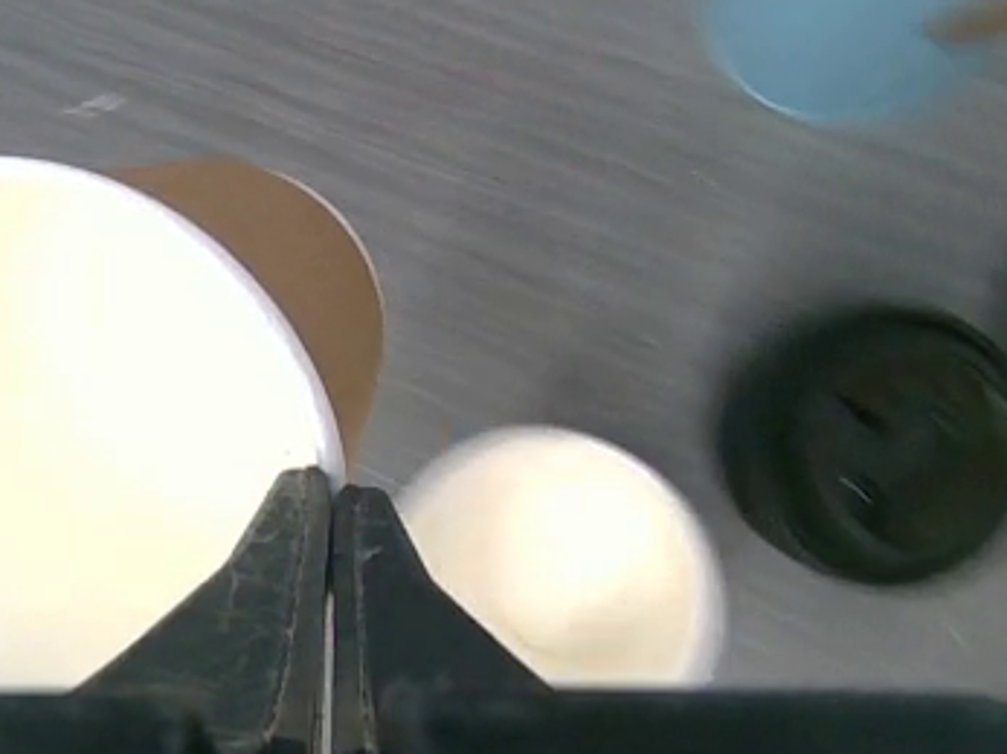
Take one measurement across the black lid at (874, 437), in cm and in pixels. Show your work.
True size: about 8.2 cm
Edges: (874, 308), (874, 584)
Apparent size = 584 - 308 = 276 px
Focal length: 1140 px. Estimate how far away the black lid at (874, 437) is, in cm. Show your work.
Depth = focal length * true size / apparent size = 1140 * 8.2 / 276 = 33.9 cm
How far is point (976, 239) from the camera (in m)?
0.394
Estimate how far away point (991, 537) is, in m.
0.334
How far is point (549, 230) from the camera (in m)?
0.434
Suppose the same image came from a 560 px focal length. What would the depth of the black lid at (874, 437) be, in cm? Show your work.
Depth = focal length * true size / apparent size = 560 * 8.2 / 276 = 16.6 cm
